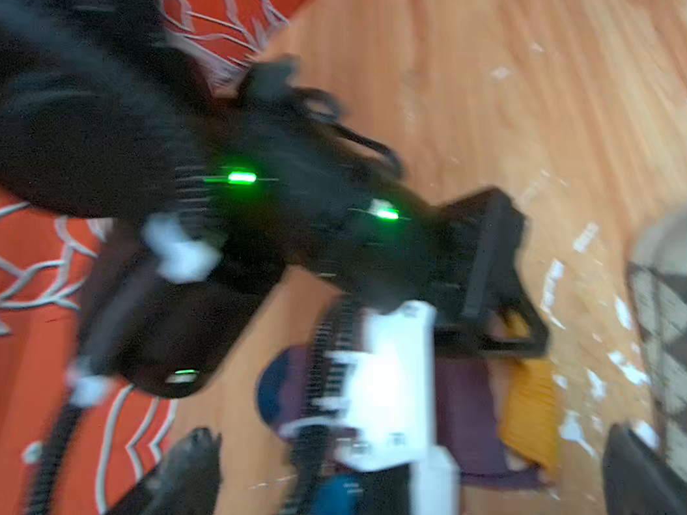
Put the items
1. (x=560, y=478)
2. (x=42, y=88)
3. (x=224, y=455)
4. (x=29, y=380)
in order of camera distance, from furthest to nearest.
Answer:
(x=29, y=380) → (x=224, y=455) → (x=560, y=478) → (x=42, y=88)

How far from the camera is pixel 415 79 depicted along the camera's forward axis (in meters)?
0.425

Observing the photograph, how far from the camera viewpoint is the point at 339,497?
0.194 m

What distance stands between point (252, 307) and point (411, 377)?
0.245 feet

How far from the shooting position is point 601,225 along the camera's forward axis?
256 mm

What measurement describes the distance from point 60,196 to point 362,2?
500 mm

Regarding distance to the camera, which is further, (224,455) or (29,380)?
(29,380)

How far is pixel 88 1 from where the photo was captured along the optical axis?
4.65 inches

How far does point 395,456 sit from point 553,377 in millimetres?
125

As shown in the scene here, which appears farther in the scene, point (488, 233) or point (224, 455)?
point (224, 455)

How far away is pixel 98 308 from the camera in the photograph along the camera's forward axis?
0.186 meters

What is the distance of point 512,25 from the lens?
1.118ft

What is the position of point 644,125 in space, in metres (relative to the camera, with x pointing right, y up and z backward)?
(0.191, 0.077, -0.245)

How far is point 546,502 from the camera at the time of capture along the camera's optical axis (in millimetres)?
256

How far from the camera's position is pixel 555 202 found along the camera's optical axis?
28.4cm

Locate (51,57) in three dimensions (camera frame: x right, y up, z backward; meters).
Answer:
(-0.074, 0.049, -0.119)

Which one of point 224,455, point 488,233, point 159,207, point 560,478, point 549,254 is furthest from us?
point 224,455

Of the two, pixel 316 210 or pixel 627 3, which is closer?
pixel 316 210

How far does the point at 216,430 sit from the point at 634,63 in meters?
0.538

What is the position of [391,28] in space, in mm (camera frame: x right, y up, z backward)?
(57, 246, -474)

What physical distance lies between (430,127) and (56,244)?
0.510 m

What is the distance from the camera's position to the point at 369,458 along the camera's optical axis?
192 mm

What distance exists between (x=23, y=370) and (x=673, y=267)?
0.654m
